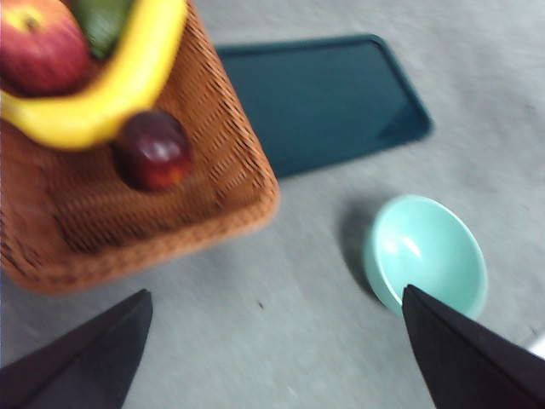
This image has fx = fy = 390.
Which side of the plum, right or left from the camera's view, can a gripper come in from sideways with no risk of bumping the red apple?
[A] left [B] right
[B]
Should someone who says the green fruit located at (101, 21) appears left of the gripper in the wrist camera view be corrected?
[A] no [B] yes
[A]
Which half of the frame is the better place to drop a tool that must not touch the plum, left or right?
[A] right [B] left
[A]
